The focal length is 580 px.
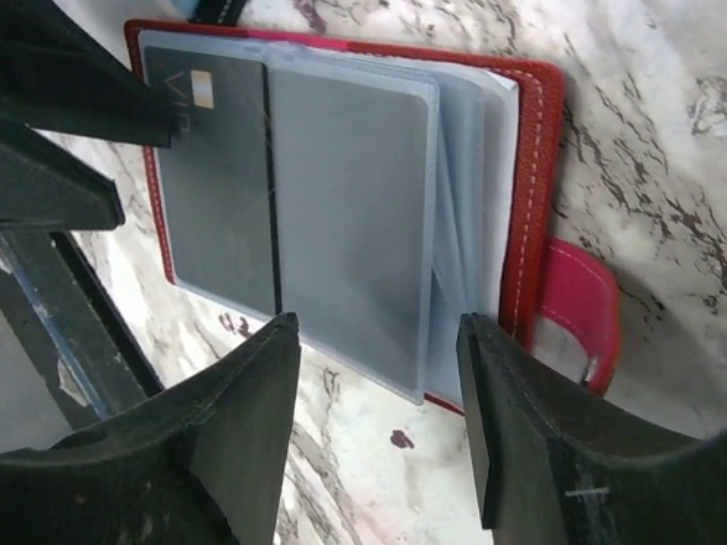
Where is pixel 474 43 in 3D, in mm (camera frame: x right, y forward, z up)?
(26, 132, 54)

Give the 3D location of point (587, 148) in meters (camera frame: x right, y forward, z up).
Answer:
(0.050, 0.124, 0.028)

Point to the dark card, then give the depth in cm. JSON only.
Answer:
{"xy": [217, 197], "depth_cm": 19.5}

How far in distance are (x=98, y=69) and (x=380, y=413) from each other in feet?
0.465

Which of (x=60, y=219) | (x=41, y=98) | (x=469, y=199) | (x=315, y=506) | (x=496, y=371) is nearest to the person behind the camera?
(x=496, y=371)

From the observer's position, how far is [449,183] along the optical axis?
0.138 meters

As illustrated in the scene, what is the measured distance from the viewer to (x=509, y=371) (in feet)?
0.330

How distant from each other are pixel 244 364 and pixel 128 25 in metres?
0.148

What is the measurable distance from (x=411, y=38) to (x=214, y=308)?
5.83 inches

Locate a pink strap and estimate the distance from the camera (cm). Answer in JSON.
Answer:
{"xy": [585, 306], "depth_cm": 13.3}

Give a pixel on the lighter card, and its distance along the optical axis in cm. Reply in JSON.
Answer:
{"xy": [351, 211], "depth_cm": 15.8}

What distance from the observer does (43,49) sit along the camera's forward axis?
0.170 meters

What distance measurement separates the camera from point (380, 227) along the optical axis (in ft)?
0.503

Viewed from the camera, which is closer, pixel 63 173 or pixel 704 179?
pixel 704 179

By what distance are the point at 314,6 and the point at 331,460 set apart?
16.6 centimetres

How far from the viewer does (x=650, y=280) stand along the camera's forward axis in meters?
0.126

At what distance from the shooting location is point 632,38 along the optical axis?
0.111m

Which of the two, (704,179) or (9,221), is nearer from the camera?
(704,179)

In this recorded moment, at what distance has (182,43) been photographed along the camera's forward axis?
178 millimetres

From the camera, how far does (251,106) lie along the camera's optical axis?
169 millimetres
